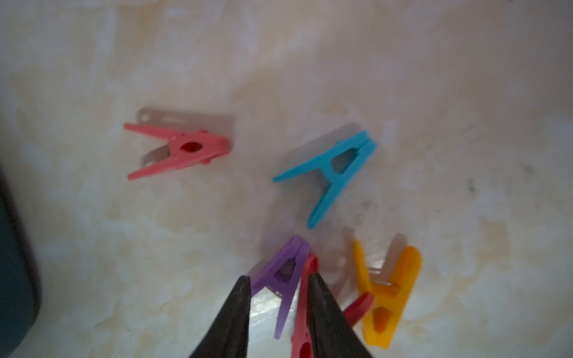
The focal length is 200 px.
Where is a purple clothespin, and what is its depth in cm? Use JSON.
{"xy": [281, 284], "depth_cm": 10.6}
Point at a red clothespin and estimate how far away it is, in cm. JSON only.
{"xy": [194, 147], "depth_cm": 10.8}
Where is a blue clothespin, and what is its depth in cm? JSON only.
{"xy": [359, 143], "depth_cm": 9.6}
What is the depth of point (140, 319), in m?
0.128
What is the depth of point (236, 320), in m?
0.069
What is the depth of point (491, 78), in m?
0.093
